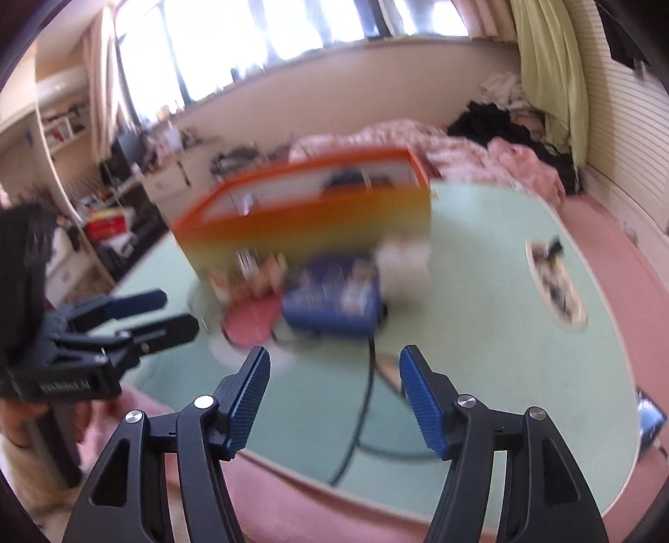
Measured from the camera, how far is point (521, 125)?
2.402 ft

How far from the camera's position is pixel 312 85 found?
1059 millimetres

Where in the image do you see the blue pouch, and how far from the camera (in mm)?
[334,296], 168 mm

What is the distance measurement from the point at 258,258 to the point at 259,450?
0.16m

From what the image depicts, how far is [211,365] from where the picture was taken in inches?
6.76

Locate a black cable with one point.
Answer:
[368,394]

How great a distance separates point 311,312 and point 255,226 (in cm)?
9.0

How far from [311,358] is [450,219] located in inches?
7.85

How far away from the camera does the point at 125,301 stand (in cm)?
16.5

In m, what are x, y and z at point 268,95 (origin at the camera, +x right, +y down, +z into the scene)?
(-0.372, -1.059, 1.124)

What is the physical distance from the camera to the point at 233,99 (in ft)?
3.78

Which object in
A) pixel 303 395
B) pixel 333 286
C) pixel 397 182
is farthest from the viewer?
pixel 397 182

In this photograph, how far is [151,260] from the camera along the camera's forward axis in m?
0.34

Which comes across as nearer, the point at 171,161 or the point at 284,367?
the point at 284,367

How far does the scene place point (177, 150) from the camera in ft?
3.56

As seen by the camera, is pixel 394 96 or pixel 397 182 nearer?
pixel 397 182

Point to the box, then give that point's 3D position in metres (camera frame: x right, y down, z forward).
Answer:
(305, 217), at (-0.022, -0.050, 0.190)

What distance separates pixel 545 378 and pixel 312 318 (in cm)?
15.5

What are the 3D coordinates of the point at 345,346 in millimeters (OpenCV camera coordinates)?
(7, 41, 164)

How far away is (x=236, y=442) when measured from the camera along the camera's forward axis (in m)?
0.07
